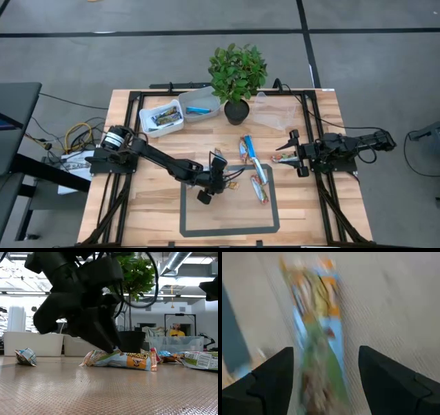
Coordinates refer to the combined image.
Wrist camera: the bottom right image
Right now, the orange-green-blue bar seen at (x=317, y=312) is 1.0 in from the gripper tips.
